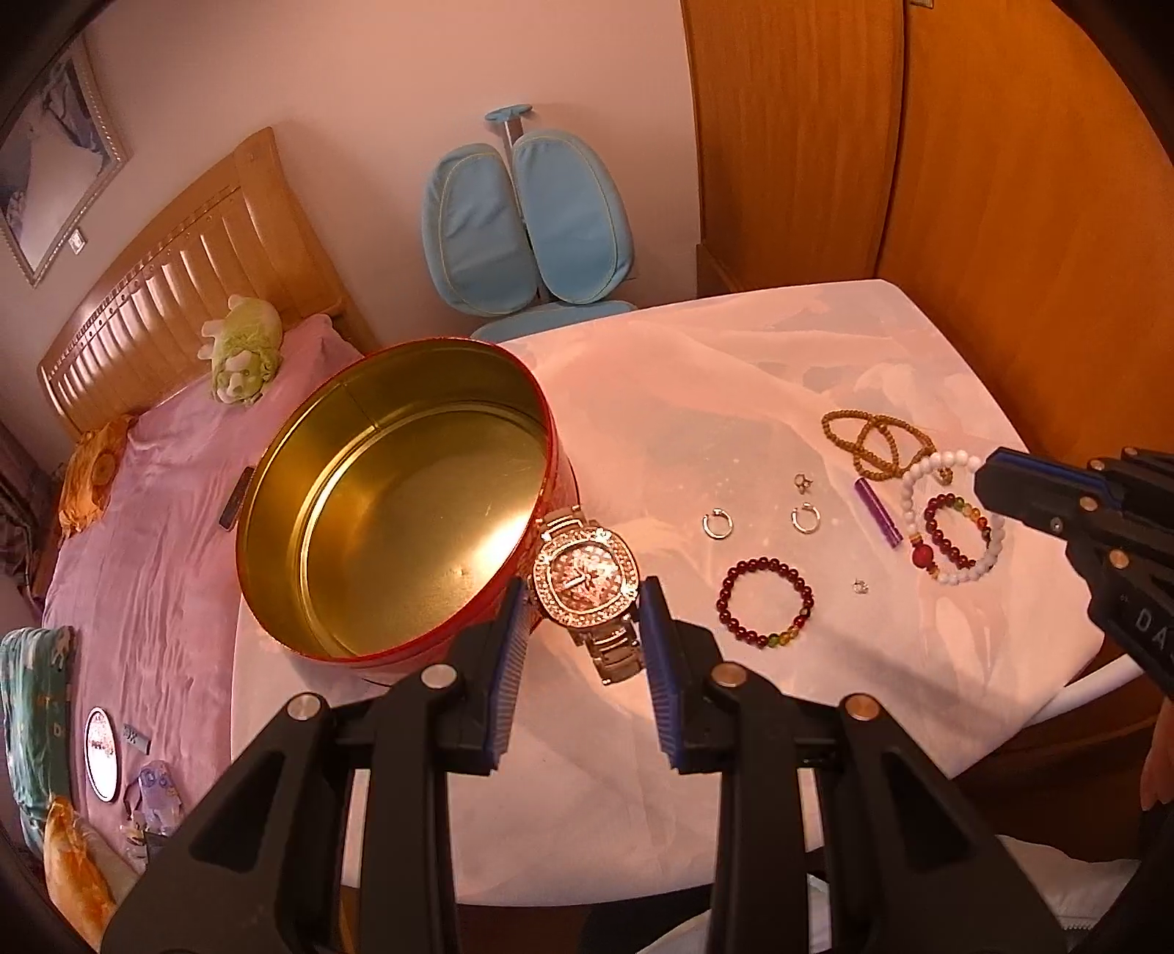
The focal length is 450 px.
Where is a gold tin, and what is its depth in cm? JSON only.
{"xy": [393, 505], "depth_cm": 36.5}
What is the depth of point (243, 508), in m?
0.289
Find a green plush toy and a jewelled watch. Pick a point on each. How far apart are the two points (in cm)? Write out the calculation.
Green plush toy: pixel (242, 352), depth ≈ 81.2 cm
Jewelled watch: pixel (585, 577), depth ≈ 12.6 cm
Offset across the image ≈ 87.7 cm
Depth offset = 81.2 - 12.6 = 68.6 cm
Total distance = √(offset across the image² + depth offset²) = √(87.7² + 68.6²) = 111.3 cm
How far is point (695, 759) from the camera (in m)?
0.067
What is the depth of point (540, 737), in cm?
24.9
